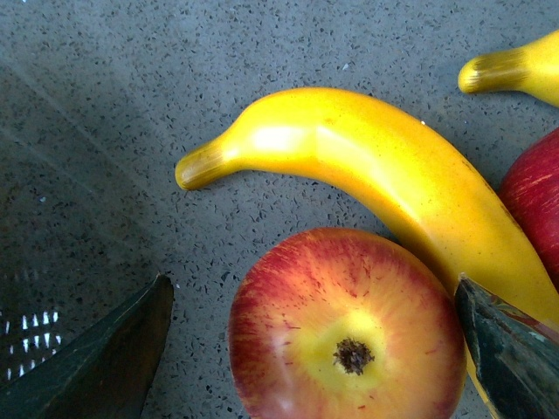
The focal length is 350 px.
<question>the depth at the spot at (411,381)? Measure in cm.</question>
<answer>8.2 centimetres.</answer>
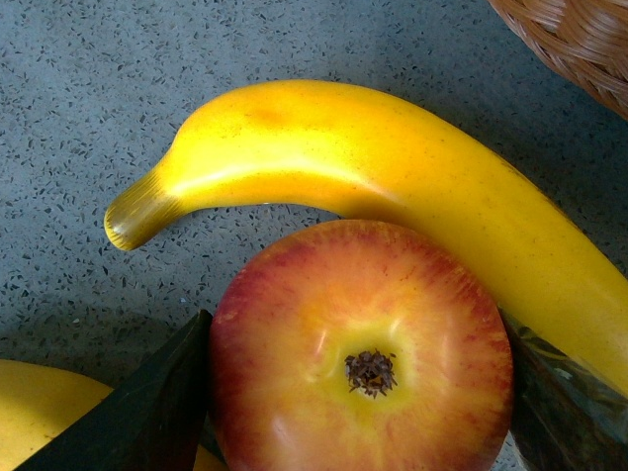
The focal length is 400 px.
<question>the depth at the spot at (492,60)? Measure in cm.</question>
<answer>17.3 centimetres.</answer>
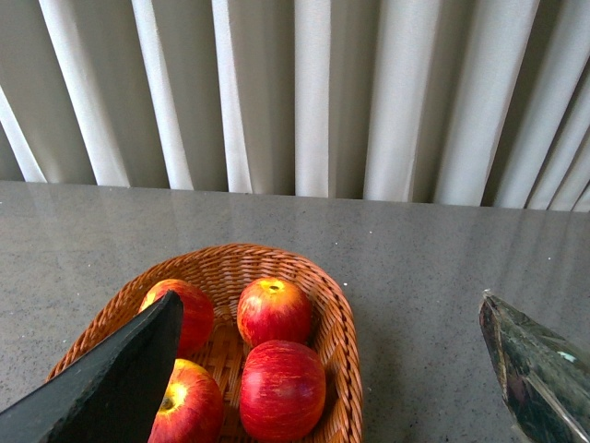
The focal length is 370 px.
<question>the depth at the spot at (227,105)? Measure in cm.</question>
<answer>61.0 centimetres.</answer>
